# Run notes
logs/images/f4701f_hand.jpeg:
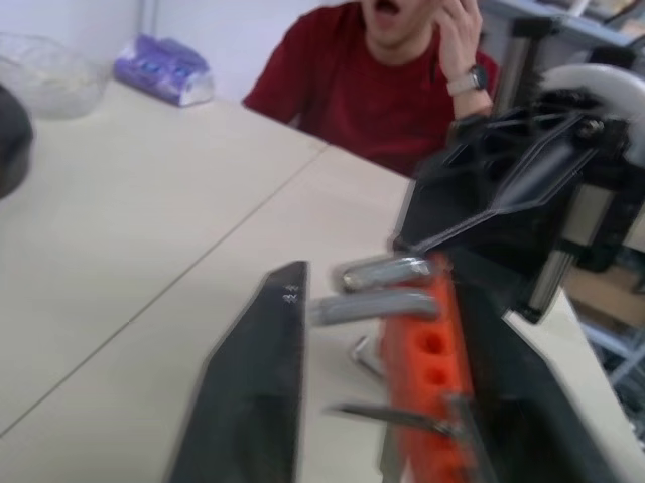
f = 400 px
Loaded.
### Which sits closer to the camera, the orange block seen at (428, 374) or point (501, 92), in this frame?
orange block seen at (428, 374)

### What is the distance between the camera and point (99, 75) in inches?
18.4

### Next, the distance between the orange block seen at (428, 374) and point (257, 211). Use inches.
14.1

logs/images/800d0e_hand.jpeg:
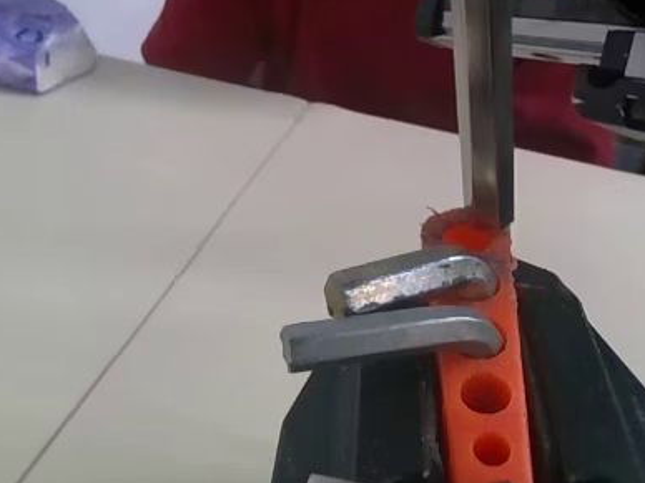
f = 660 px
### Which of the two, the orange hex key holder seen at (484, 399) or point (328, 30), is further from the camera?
point (328, 30)

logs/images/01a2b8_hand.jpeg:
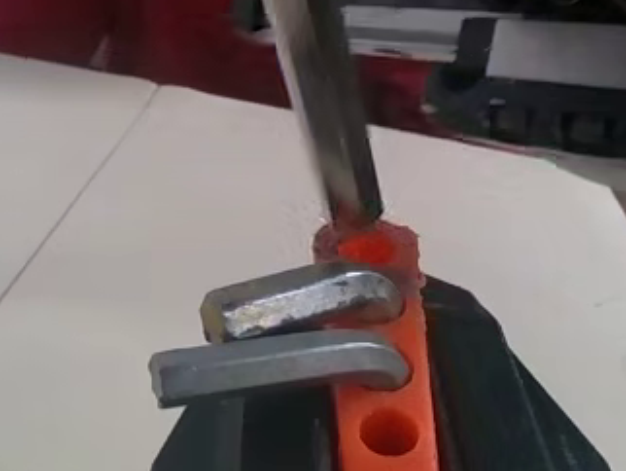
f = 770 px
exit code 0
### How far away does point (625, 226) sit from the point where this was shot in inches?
23.3

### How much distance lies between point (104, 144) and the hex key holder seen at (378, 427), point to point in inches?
19.8

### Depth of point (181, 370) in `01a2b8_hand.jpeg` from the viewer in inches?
2.5

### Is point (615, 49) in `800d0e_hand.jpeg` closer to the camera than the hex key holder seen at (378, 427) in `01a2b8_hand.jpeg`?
Nope.

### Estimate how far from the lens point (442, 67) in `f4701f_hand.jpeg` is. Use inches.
26.1

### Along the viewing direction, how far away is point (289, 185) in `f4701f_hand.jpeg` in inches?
19.3

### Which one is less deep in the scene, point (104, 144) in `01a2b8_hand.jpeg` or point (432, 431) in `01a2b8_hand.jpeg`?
point (432, 431) in `01a2b8_hand.jpeg`

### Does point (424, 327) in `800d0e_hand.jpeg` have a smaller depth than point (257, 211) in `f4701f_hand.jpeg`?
Yep.

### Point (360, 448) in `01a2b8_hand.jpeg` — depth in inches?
2.5

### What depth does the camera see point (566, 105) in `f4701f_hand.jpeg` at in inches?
4.6

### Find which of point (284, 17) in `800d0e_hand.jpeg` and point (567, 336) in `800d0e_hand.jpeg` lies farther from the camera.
point (284, 17) in `800d0e_hand.jpeg`

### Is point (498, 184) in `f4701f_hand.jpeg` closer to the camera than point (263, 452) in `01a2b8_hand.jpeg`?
Nope.

